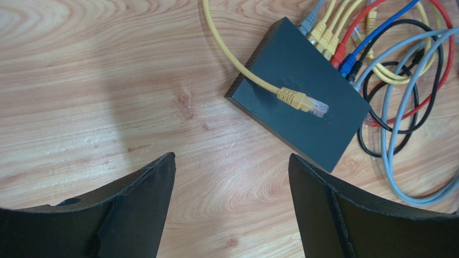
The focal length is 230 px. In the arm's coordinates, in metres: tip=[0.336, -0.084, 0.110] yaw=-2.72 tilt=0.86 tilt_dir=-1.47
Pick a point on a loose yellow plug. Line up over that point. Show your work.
Loose yellow plug: at (303, 101)
Spot straight below the gripper: (198, 141)
Offset right in the image ≈ 0.077 m
Offset up in the image ≈ 0.041 m
Image right, in the arm's axes = (cos(yaw), sin(yaw)) = (cos(-2.72), sin(-2.72)) = (-0.912, -0.409)
Image up, in the arm's axes = (-sin(yaw), cos(yaw)) = (0.409, -0.912)
Move = offset right × image right + offset up × image up = 0.077 × (-0.912, -0.409) + 0.041 × (0.409, -0.912) = (-0.053, -0.069) m
New position = tip + move = (0.336, -0.084) + (-0.053, -0.069) = (0.283, -0.153) m
Distance to move = √((-0.053)² + (-0.069)²) = 0.087 m
Lined up already (within 0.02 m)? 0.087 ≥ 0.02, so no
